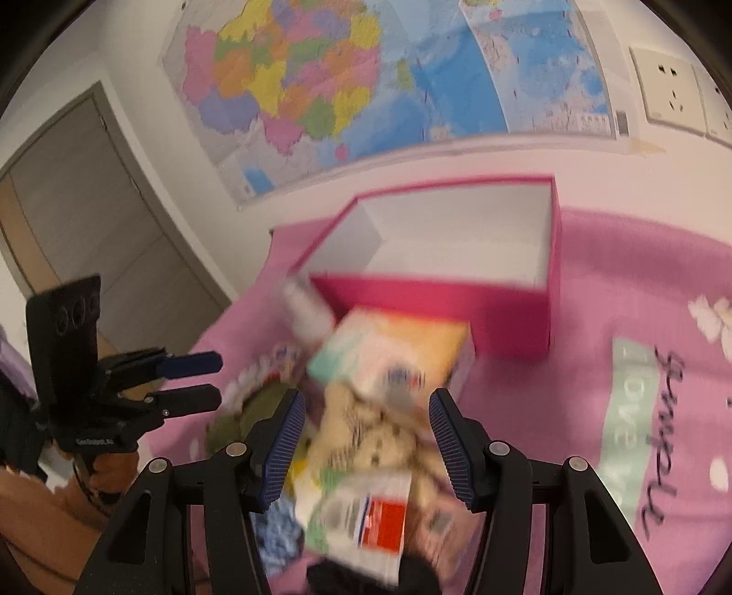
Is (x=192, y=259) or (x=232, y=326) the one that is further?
(x=192, y=259)

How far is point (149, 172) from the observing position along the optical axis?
0.968 metres

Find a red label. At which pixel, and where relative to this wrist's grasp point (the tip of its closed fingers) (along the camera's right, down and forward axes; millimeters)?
(366,522), offset (-2, 91, 17)

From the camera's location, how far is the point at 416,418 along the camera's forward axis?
19.1cm

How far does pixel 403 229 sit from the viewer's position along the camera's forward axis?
0.409m

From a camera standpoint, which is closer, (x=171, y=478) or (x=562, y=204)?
(x=171, y=478)

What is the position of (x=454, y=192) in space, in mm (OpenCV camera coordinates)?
(107, -158, 312)

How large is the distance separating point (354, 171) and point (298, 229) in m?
0.227

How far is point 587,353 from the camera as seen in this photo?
19.4 cm

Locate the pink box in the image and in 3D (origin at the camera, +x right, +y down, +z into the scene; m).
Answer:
(435, 298), at (0.053, -0.018, 0.218)

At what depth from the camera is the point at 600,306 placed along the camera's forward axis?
215 mm

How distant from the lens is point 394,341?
0.231 meters

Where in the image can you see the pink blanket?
(641, 284)

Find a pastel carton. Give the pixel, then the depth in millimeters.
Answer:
(394, 353), 222 millimeters

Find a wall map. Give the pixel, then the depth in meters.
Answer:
[366, 83], 0.285 meters

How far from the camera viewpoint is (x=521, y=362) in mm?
224

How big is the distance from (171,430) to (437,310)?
0.434m

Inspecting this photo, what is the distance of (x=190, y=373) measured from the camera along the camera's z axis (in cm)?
18.6

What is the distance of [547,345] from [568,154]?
0.740 feet

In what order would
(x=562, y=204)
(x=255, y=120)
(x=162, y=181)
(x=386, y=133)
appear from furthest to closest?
(x=162, y=181)
(x=255, y=120)
(x=386, y=133)
(x=562, y=204)

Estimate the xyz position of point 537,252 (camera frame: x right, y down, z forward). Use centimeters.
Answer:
(20.3, -8.2, 28.7)

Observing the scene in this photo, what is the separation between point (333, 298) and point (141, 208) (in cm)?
142.4

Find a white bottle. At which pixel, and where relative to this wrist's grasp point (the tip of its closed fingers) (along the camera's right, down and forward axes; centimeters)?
(307, 311), offset (-5.9, -4.5, 13.5)
